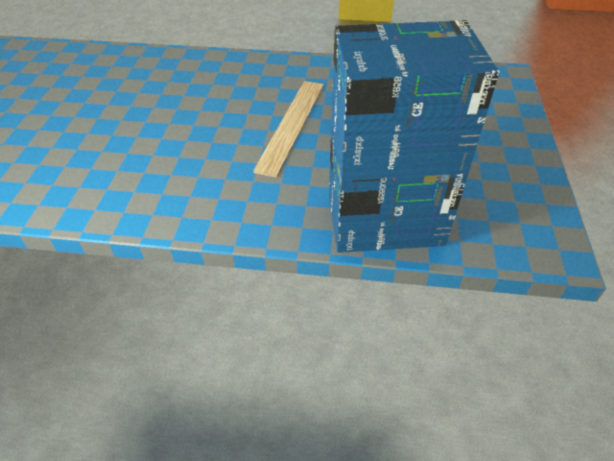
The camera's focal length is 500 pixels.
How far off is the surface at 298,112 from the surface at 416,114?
362 mm.

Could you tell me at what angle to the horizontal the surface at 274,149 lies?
0 deg.

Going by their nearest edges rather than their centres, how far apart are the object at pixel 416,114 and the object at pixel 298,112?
82 mm.

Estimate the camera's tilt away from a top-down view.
42 deg.

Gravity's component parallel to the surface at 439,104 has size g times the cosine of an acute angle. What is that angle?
0 deg.

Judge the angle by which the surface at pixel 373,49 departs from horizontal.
0 deg.

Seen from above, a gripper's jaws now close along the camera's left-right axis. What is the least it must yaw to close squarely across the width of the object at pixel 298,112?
17 deg.

